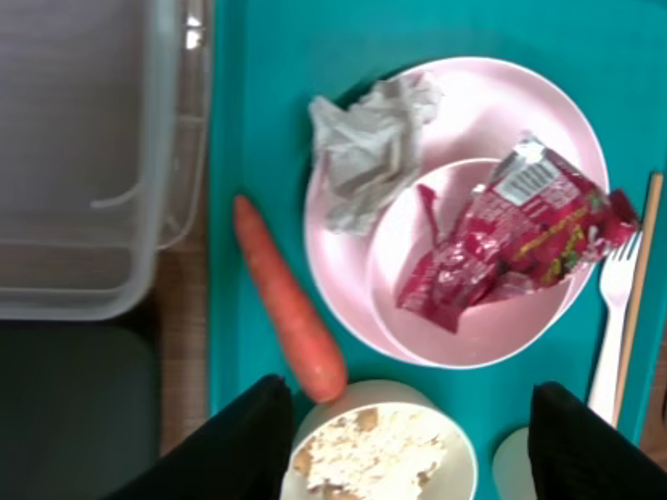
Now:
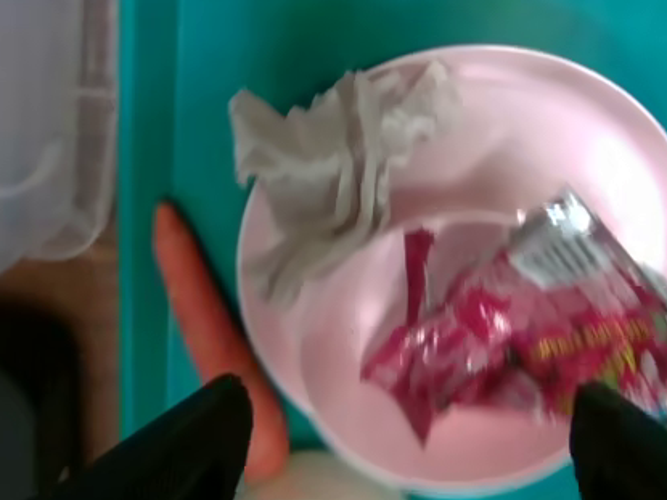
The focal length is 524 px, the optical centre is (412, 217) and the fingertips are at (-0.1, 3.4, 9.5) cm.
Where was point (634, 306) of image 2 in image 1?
[577, 196]
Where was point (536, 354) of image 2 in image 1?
[518, 255]
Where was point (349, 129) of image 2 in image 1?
[394, 111]
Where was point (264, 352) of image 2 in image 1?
[326, 299]
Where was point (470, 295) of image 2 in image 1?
[469, 223]
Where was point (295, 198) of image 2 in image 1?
[357, 164]
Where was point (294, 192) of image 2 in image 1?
[356, 160]
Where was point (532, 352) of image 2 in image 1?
[516, 255]
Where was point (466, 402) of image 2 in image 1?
[477, 304]
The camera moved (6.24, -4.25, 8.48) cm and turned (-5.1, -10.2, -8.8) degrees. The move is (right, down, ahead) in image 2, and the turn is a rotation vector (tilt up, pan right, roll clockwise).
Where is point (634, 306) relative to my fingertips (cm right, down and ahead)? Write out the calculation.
Match in image 1: (577, 196)
Lens distortion: small
Corrected for the turn = (577, 196) rotated by (5.1, 10.2, 8.8) degrees = (693, 181)
Shift in y = 181 - 306 = -125 px
Pixels from centre = 181 - 217 = -36 px
Depth = (focal length * move down - pixels from centre * move ahead) / shift = (524 * (-4.25) - (-36) * 8.48) / (-125) = (-2227 - (-305.28)) / (-125) = -1921.72 / (-125) = 15.4 cm
Right of the camera = (x - centre x) * depth / focal length = (634 - 412) * 15.4 / 524 = 6.5 cm
Down from the camera = (y - centre y) * depth / focal length = (306 - 217) * 15.4 / 524 = 2.6 cm
Offset = (right, down, depth) - fingertips = (6.5, 2.6, 15.4) - (-0.1, 3.4, 9.5) = (6.6, -0.8, 5.9) cm
Is that point where the fingertips would close? no
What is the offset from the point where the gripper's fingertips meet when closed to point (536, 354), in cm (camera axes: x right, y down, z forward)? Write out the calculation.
Match in image 1: (518, 255)
Lens distortion: small
Corrected for the turn = (518, 255) rotated by (5.1, 10.2, 8.8) degrees = (615, 233)
Shift in y = 233 - 354 = -121 px
Pixels from centre = 233 - 217 = 16 px
Depth = (focal length * move down - pixels from centre * move ahead) / shift = (524 * (-4.25) - 16 * 8.48) / (-121) = (-2227 - 135.68) / (-121) = -2362.68 / (-121) = 19.5 cm
Right of the camera = (x - centre x) * depth / focal length = (536 - 412) * 19.5 / 524 = 4.6 cm
Down from the camera = (y - centre y) * depth / focal length = (354 - 217) * 19.5 / 524 = 5.1 cm
Offset = (right, down, depth) - fingertips = (4.6, 5.1, 19.5) - (-0.1, 3.4, 9.5) = (4.7, 1.7, 10.0) cm
Is that point where the fingertips would close? no
